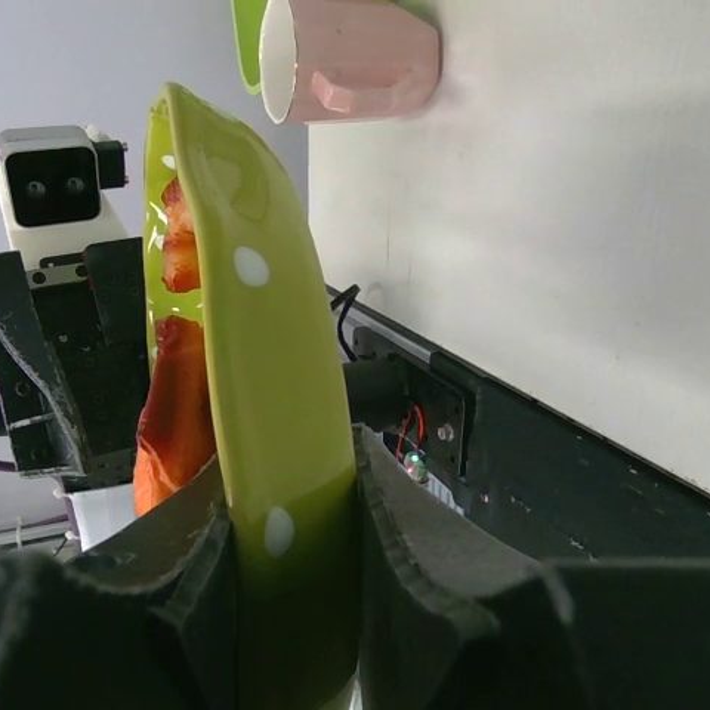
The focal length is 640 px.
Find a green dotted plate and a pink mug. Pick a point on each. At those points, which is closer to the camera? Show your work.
Green dotted plate: pixel (258, 303), depth ≈ 10.9 cm
Pink mug: pixel (349, 51), depth ≈ 40.4 cm
Depths: 10.9 < 40.4
Closer to the camera: green dotted plate
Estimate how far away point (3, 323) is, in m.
0.272
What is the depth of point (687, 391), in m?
0.285
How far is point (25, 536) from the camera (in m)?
0.786
